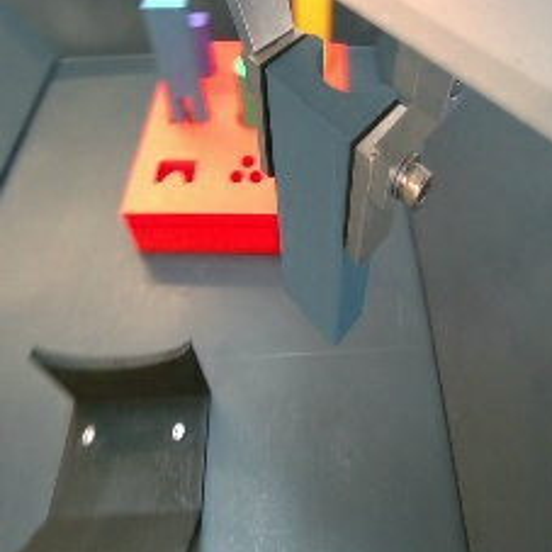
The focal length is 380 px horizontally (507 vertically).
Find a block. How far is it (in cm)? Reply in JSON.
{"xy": [314, 125], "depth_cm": 11.8}
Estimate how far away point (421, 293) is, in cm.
38.6
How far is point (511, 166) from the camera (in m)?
0.34
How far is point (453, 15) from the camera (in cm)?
7.1
